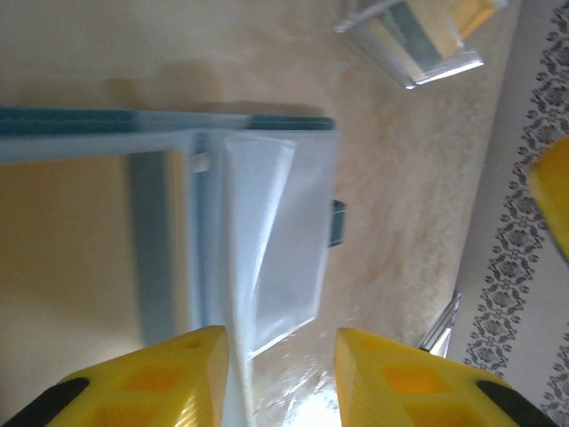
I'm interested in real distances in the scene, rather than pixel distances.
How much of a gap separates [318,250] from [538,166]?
0.095m

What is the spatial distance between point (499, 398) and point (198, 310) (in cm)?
8.9

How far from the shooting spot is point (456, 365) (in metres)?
0.070

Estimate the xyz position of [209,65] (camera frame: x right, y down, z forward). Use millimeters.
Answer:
(-23, -49, 114)

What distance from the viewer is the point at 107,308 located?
98mm

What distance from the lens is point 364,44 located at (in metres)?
0.183

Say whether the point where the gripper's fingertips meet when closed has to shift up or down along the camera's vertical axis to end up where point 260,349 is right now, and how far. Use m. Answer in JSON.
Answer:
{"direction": "down", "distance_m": 0.025}

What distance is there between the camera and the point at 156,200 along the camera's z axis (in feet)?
0.328

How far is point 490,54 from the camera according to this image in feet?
1.404

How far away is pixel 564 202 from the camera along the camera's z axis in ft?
0.435

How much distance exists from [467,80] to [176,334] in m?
0.391

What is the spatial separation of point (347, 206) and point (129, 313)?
0.479 ft

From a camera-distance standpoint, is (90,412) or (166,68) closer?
(90,412)

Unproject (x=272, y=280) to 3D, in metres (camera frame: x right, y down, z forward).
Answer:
(-0.003, 0.027, 0.149)

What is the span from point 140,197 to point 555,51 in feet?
2.304

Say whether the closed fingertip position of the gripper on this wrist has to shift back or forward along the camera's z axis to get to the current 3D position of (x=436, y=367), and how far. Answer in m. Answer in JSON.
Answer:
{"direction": "back", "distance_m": 0.025}

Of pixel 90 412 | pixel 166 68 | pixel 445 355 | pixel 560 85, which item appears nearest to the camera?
pixel 90 412

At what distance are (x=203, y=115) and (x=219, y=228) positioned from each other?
0.123 ft

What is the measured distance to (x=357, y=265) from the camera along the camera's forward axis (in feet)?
0.820

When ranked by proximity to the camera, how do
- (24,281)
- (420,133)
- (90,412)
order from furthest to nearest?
1. (420,133)
2. (24,281)
3. (90,412)

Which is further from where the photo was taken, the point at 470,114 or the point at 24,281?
the point at 470,114

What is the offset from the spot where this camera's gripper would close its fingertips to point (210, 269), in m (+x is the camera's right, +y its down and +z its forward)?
(-0.024, -0.016, 0.026)

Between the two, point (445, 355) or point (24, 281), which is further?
point (445, 355)

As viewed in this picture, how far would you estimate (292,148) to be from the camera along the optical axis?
138 millimetres

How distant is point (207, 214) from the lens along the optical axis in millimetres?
115

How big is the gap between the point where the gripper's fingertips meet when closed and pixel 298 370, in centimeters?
13.5

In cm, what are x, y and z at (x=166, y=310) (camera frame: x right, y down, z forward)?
(-3.6, 3.0, 11.2)
